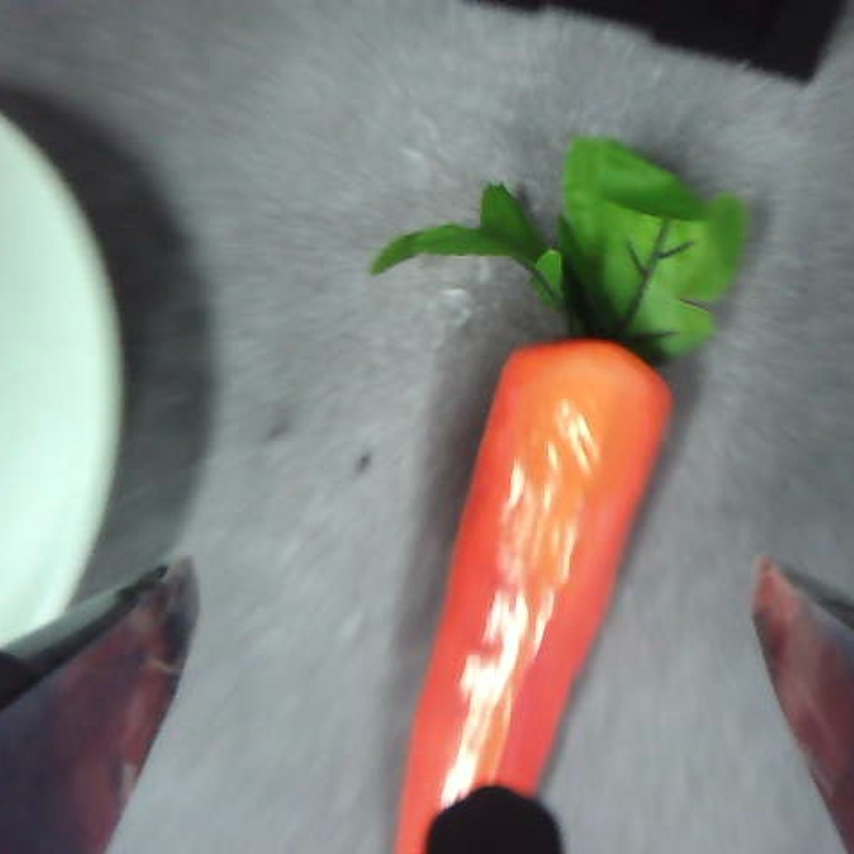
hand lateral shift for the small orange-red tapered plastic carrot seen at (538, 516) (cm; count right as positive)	1.2
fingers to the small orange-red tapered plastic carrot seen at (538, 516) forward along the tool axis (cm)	2.8
